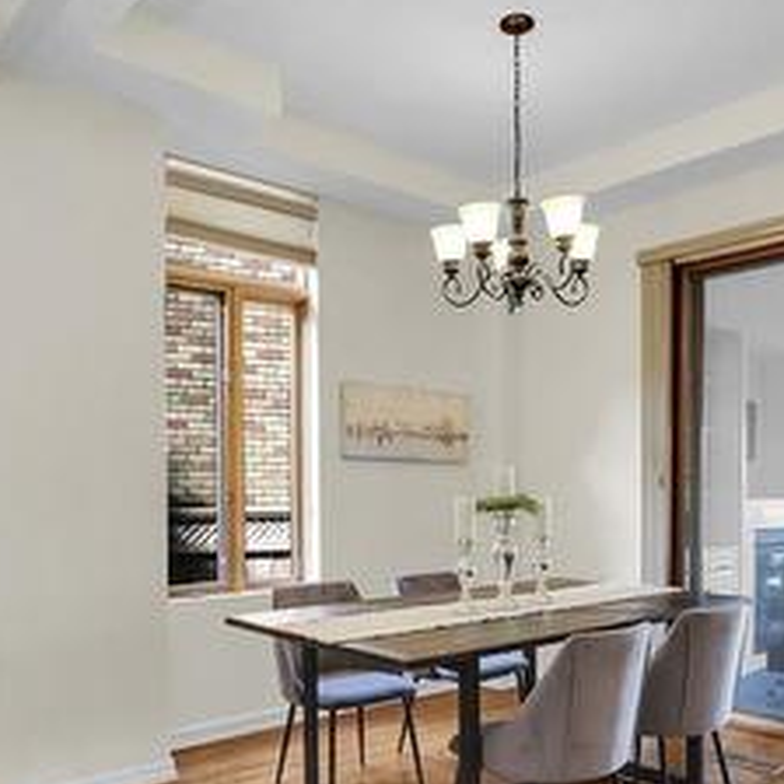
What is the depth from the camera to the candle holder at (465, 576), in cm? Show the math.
Edge pixels: (464, 536), (468, 606)
Physical size parallel to the image plane: about 27.4 cm
Size in the image = sqrt((468 - 464)^2 + (606 - 536)^2) = 70 px
Focal length: about 840 px
Distance = focal length * physical size / size in the image = 840 * 27.4 / 70 = 328.8 cm
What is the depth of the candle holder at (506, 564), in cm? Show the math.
Edge pixels: (507, 512), (505, 604)
Physical size parallel to the image plane: about 36.4 cm
Size in the image = sqrt((507 - 505)^2 + (604 - 512)^2) = 92 px
Distance = focal length * physical size / size in the image = 840 * 36.4 / 92 = 332.3 cm
